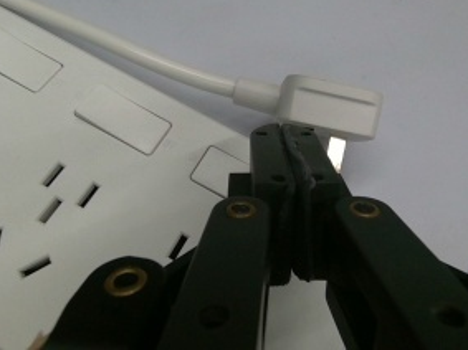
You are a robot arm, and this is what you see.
For the white power strip to be deleted by the crop, which half of the frame should be trimmed off, left or right?
left
If the white power strip were pushed to the left in the image, would it end up nearer the photo's centre?
no
